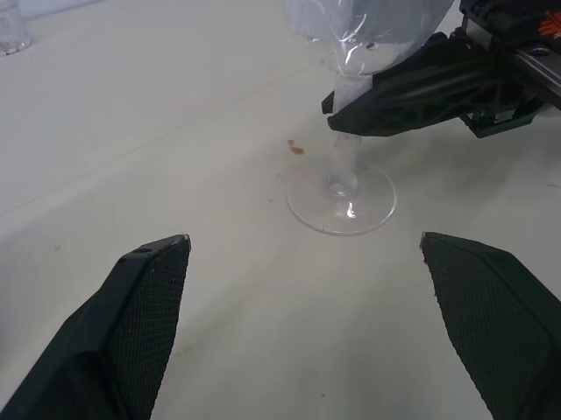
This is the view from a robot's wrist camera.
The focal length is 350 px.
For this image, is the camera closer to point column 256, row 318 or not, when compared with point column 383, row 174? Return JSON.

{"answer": true}

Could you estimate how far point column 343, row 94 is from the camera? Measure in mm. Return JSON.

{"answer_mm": 148}

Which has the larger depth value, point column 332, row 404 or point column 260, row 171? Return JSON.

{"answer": "point column 260, row 171"}

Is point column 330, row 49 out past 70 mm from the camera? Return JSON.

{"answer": true}

